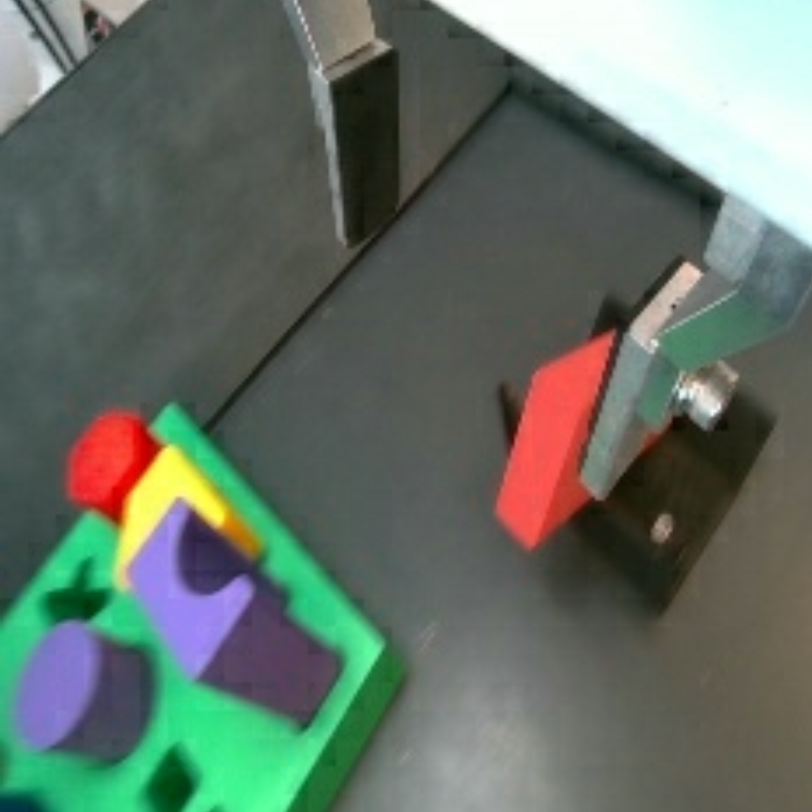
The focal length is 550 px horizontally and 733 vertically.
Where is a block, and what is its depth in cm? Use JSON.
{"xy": [222, 621], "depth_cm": 22.0}
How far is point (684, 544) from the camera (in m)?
0.330
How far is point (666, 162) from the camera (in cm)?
43.6
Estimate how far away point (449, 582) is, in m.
0.363
